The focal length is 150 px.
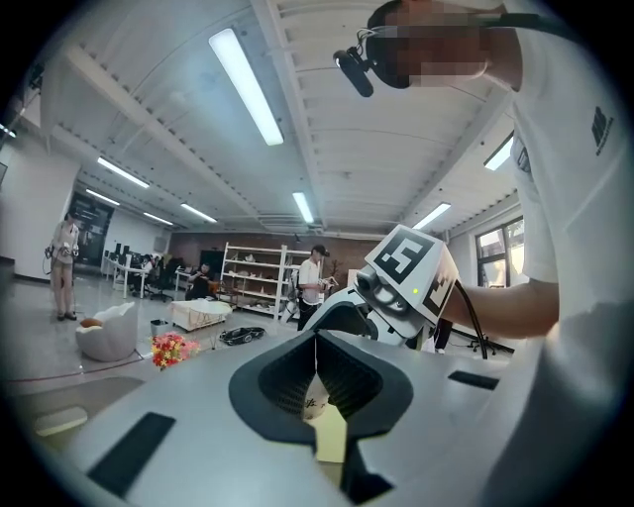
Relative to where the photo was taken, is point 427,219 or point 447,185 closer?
point 447,185

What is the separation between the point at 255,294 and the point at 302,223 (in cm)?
254.4

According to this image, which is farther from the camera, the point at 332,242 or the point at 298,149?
the point at 332,242

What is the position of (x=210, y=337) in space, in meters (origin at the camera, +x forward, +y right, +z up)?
(2.081, -1.804, -1.372)

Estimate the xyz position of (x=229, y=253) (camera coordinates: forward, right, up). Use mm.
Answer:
(4670, -2928, 144)

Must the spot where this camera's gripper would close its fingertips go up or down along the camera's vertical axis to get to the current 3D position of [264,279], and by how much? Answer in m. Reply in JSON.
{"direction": "down", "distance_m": 0.609}

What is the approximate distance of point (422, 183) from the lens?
2.224 m

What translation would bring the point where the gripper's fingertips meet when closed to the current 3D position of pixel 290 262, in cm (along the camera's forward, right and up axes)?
(464.3, -81.4, -13.0)

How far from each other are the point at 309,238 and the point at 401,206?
2.864 meters

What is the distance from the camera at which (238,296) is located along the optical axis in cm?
431.6

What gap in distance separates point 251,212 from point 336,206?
7.870ft

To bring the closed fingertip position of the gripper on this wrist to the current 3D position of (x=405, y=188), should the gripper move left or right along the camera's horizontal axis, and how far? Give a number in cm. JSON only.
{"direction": "right", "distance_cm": 171.4}

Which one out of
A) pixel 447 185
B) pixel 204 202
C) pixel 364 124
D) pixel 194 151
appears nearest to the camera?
pixel 364 124

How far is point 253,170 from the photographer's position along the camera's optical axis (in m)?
2.469

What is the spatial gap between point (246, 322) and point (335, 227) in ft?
12.258

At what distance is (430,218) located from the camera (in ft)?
8.577

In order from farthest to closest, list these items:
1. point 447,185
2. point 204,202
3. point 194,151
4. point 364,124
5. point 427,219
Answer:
point 204,202 → point 427,219 → point 447,185 → point 194,151 → point 364,124

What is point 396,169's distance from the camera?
2.065m

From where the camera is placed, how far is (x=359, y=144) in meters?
1.730

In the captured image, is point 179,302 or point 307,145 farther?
point 179,302

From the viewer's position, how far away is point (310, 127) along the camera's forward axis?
1.551m

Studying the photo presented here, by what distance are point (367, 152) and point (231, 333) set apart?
363.8 centimetres

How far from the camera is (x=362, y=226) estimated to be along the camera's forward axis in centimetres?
455.8

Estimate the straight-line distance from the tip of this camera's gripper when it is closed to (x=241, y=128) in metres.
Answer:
2.524

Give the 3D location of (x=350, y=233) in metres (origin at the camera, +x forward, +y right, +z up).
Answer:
(4.488, 1.047, 0.737)

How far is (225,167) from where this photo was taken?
7.680 ft

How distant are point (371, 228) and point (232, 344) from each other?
465.2 centimetres
